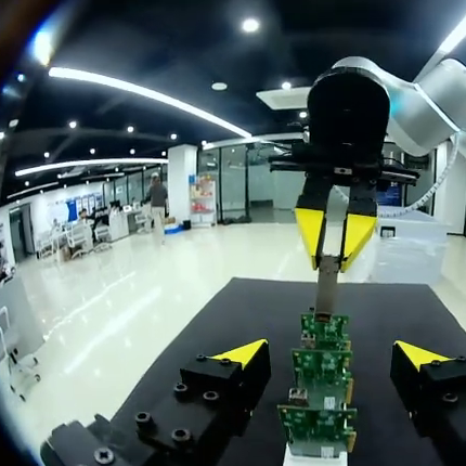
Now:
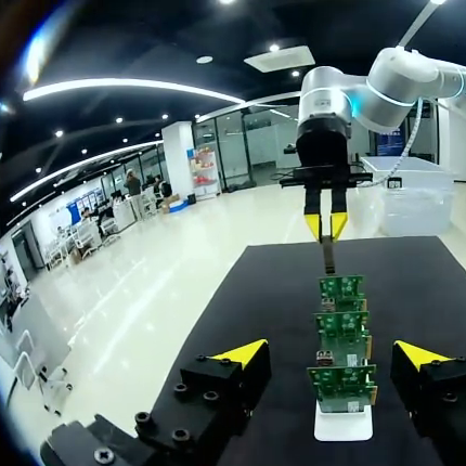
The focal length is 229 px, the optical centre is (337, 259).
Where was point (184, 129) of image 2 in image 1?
[190, 153]
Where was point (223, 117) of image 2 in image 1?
[228, 149]
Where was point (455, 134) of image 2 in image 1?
[451, 187]
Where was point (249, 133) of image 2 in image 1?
[251, 169]
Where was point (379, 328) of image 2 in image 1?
[362, 371]
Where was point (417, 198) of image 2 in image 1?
[409, 249]
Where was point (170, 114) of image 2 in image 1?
[179, 135]
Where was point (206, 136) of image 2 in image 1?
[209, 164]
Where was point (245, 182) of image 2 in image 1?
[241, 217]
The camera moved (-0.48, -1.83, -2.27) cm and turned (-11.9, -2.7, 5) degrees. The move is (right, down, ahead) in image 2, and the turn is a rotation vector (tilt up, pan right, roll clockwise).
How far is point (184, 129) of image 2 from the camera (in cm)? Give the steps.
In image 1: (190, 153)
Lens distortion: too large to triangulate
Depth by eye ≈ 444.1 cm
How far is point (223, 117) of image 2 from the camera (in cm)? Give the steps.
In image 1: (228, 149)
Lens distortion: too large to triangulate
Depth by eye ≈ 464.5 cm
